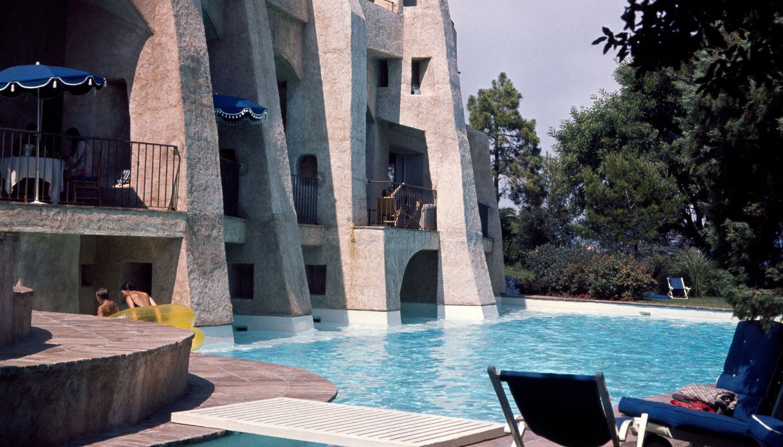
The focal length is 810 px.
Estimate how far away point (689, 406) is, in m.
6.81
